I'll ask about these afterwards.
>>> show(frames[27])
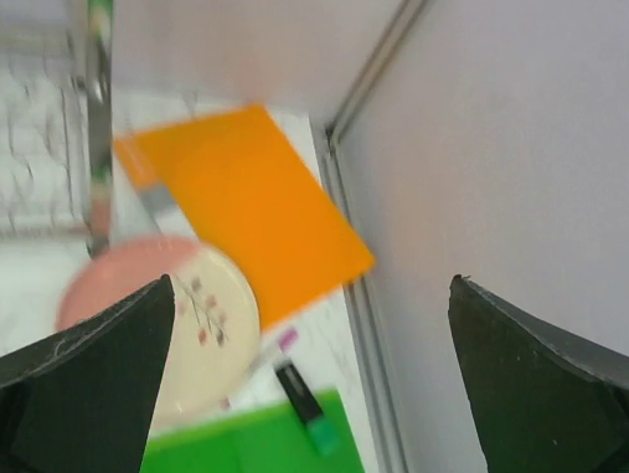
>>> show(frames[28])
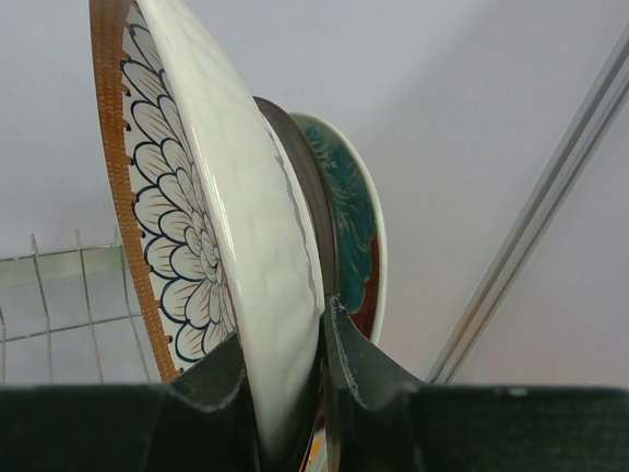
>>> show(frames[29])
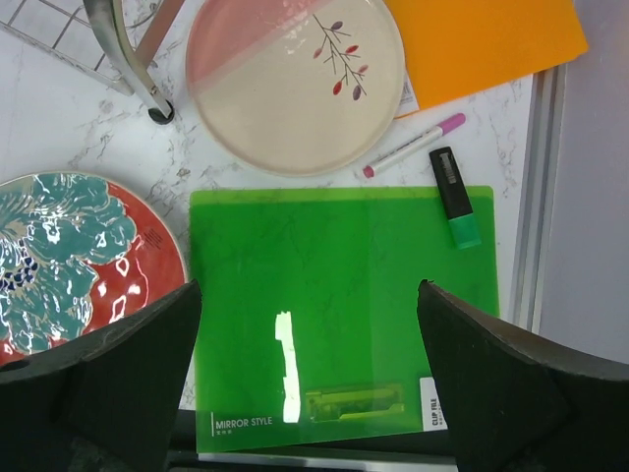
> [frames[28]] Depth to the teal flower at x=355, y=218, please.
About 22.7 cm.
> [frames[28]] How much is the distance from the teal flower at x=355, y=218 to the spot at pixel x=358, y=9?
It comes to 21.3 cm.
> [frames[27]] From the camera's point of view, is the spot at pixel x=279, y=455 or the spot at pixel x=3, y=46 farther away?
That's the spot at pixel x=3, y=46.
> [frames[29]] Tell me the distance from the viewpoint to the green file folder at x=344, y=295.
38.6 cm, roughly.
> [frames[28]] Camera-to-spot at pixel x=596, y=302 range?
Somewhere near 52.7 cm.
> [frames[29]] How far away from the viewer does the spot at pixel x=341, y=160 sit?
Maybe 37.7 cm.
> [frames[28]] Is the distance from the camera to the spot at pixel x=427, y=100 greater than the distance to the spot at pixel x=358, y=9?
yes
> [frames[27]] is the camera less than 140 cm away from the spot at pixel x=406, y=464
yes
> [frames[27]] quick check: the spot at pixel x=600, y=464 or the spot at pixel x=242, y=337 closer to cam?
It looks like the spot at pixel x=600, y=464 is nearer.
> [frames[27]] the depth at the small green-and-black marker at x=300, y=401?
It's roughly 54.0 cm from the lens.
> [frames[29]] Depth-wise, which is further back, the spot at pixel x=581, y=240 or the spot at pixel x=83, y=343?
The spot at pixel x=581, y=240 is deeper.
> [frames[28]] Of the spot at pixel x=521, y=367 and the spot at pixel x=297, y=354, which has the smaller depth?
The spot at pixel x=297, y=354 is the nearer one.
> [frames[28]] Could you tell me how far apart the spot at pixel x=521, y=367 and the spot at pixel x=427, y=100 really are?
42.9 cm
